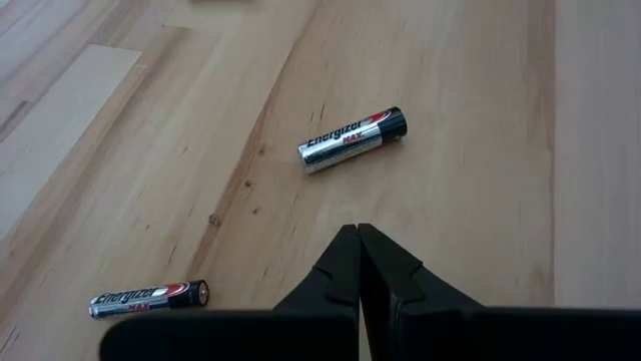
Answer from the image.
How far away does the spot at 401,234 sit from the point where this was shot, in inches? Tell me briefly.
Along the camera's viewing axis, the spot at 401,234 is 5.3 in out.
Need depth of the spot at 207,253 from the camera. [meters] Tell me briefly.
The z-distance from the camera to the spot at 207,253 is 0.137 m.
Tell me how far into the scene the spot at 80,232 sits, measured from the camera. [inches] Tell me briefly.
Relative to the camera, the spot at 80,232 sits at a depth of 5.8 in.
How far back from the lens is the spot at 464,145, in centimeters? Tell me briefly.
The z-distance from the camera to the spot at 464,145 is 14.9 cm.
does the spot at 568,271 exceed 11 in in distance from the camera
No.
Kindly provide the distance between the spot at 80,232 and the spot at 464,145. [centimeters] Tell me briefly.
Between the spot at 80,232 and the spot at 464,145, the distance is 18.1 cm.
